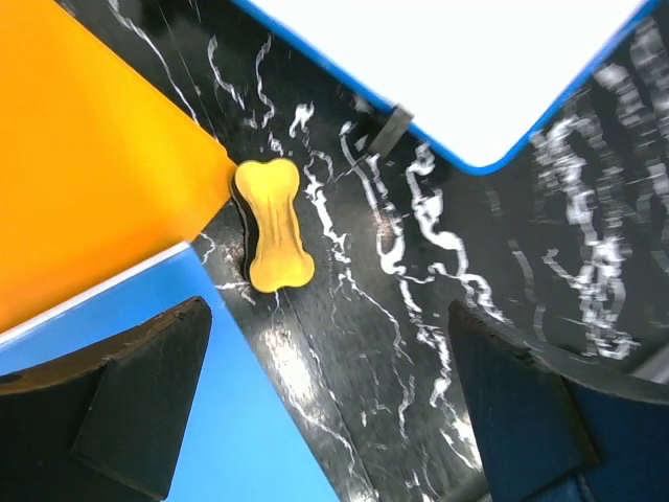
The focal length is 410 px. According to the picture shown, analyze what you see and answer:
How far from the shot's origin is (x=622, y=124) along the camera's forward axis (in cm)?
35.9

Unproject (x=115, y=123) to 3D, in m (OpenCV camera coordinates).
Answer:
(-0.119, -0.070, 0.217)

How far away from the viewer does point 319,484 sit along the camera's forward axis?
0.26 m

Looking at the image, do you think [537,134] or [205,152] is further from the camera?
[537,134]

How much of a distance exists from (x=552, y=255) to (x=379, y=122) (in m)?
0.18

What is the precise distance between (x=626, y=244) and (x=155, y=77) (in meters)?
0.40

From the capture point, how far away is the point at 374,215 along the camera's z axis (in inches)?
10.81

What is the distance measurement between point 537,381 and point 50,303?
0.23 m

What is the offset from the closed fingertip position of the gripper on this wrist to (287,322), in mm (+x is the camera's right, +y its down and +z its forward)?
(-28, 23, 106)

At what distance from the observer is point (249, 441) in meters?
0.24

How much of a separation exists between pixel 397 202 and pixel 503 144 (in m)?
0.08

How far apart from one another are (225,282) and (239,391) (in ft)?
0.21

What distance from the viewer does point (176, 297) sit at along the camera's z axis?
0.22 metres

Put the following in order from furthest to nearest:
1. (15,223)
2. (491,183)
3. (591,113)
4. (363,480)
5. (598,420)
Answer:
(591,113) > (491,183) > (363,480) > (15,223) > (598,420)

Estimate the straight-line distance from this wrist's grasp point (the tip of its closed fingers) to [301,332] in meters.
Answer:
0.12

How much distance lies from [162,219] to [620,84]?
39.5 centimetres

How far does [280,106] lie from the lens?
25.1 centimetres

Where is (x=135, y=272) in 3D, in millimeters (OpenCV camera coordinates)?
(-106, 9, 213)

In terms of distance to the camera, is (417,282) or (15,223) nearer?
(15,223)

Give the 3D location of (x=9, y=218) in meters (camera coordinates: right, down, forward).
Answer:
(-0.162, -0.018, 0.200)

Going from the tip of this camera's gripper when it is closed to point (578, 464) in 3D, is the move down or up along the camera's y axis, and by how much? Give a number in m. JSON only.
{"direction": "down", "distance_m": 0.017}

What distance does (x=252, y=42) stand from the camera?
0.24 metres

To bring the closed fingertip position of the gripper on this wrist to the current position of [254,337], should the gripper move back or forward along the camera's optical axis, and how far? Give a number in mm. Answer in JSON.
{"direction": "forward", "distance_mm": 99}

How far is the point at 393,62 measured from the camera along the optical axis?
241 millimetres

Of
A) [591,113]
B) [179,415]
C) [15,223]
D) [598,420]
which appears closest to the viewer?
[598,420]

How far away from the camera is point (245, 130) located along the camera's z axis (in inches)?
9.59
